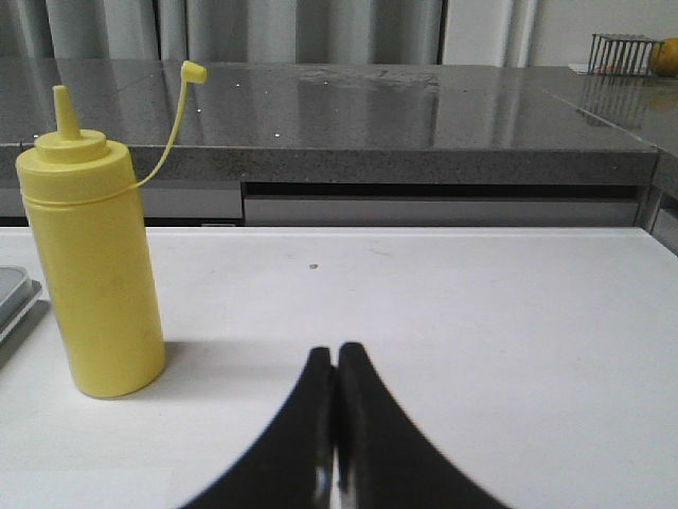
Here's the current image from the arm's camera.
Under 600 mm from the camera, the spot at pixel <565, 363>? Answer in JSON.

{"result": true}

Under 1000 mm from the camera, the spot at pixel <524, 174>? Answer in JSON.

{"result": true}

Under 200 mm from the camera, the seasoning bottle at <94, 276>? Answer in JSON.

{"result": false}

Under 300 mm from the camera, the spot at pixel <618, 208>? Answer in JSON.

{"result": false}

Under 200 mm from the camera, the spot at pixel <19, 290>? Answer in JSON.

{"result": false}

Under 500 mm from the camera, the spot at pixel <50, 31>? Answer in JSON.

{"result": false}

